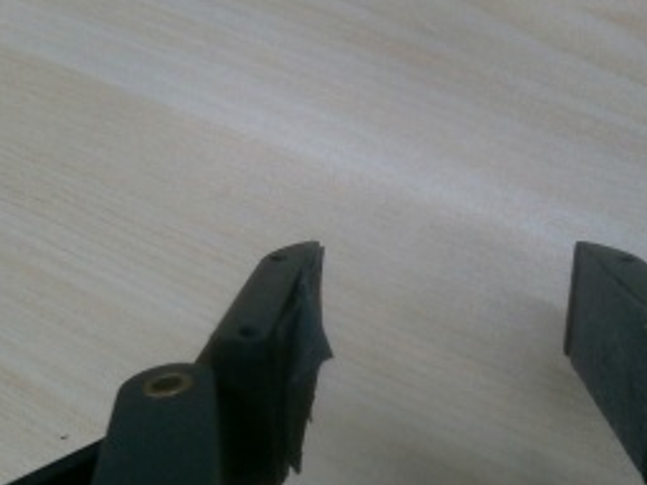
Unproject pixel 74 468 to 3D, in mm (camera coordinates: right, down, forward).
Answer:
(-28, 26, 67)

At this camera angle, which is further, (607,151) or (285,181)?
(285,181)

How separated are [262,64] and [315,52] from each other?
0.015 meters

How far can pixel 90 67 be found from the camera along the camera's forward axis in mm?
174

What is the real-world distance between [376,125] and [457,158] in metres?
0.023

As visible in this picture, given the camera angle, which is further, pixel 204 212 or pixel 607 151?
pixel 204 212

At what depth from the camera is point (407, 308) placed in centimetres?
13.0

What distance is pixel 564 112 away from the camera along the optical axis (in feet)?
0.429

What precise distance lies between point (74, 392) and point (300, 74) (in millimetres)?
101

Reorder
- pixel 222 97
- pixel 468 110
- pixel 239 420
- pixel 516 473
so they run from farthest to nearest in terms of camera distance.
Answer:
pixel 222 97 > pixel 468 110 > pixel 516 473 > pixel 239 420

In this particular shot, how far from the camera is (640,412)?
7.2cm

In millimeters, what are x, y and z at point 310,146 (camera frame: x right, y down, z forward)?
(-3, -25, 147)

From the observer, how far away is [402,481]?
12.0 centimetres

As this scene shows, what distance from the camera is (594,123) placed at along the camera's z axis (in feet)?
0.421

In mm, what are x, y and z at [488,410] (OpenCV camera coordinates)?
(37, 37, 119)

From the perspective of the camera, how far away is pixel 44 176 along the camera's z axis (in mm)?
168

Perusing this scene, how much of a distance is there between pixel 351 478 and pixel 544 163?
8.7 centimetres

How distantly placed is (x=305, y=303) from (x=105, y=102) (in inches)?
4.35

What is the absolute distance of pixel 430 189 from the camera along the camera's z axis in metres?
0.136

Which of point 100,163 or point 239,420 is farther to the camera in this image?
point 100,163

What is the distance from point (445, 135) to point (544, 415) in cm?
7.1

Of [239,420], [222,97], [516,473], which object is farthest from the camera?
[222,97]

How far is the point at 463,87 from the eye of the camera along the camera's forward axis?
140 millimetres
